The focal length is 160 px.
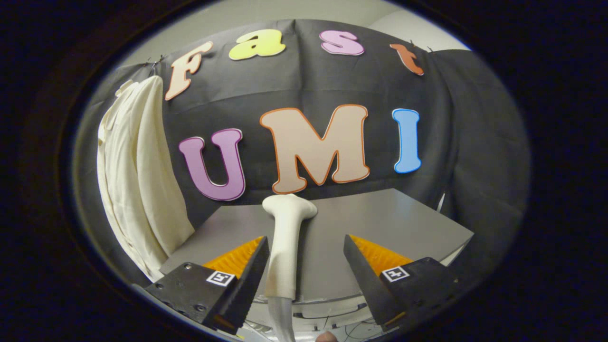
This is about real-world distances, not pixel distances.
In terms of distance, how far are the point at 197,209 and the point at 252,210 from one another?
1.318ft

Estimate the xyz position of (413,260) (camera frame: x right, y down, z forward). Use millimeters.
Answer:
(150, 134, 149)

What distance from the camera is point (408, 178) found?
56.7cm

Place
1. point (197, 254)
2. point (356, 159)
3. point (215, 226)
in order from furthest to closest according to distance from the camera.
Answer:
point (356, 159)
point (215, 226)
point (197, 254)

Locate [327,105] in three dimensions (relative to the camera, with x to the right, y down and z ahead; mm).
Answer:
(66, -278, 470)

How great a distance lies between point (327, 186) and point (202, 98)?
0.62 metres

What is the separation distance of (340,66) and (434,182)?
725 millimetres

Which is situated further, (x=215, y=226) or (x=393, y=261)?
(x=215, y=226)

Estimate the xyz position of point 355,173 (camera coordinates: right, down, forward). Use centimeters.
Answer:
(17.1, -1.7, 54.1)

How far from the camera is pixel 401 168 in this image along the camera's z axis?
55.0 centimetres

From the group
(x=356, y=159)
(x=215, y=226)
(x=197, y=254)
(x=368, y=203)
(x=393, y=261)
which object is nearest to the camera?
(x=393, y=261)

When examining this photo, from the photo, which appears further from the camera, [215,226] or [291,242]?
[215,226]

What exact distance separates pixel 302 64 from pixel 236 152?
1.442ft

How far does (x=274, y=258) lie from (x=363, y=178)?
1.554ft

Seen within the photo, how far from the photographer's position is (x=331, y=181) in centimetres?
54.8

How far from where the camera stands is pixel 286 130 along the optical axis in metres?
0.48

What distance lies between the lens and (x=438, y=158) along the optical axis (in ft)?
1.79

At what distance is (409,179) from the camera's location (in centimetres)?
56.8

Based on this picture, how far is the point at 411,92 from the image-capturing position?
47.0 centimetres

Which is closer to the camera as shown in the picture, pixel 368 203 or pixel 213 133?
pixel 368 203

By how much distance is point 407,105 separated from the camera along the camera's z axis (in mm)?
483

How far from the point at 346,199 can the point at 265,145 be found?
321 millimetres

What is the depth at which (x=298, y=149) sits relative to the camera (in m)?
0.50
